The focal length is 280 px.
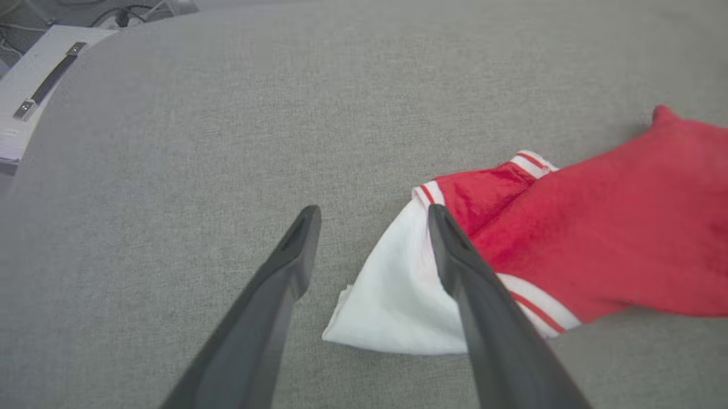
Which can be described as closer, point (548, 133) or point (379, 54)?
point (548, 133)

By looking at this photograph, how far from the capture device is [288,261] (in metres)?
0.078

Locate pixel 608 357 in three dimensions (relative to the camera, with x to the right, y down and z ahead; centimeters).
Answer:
(15.1, 10.1, 16.3)

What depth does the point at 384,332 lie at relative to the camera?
0.470ft

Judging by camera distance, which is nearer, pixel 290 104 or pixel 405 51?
pixel 290 104

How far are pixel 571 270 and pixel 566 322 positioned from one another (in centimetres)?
2.6

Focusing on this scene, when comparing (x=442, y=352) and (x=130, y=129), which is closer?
(x=442, y=352)

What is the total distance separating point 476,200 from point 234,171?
169 mm

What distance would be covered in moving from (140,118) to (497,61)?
1.036ft

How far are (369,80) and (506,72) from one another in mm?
123

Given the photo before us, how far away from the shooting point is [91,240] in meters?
0.187

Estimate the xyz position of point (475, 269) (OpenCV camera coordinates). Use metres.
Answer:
(0.030, 0.020, 0.075)

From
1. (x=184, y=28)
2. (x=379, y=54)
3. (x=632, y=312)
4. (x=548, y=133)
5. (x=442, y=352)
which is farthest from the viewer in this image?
(x=184, y=28)

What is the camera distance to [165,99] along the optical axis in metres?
0.233

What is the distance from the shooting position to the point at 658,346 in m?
0.165

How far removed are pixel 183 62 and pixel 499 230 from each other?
30.0 cm

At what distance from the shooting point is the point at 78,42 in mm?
538

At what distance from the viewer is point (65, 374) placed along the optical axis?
0.510ft

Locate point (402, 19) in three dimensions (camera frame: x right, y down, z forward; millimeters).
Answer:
(40, -179, 280)

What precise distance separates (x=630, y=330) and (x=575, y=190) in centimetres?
9.9

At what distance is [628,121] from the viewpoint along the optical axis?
225mm

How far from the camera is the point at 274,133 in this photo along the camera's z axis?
0.704 feet

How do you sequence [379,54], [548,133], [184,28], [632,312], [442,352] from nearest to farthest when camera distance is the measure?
[442,352] < [632,312] < [548,133] < [379,54] < [184,28]
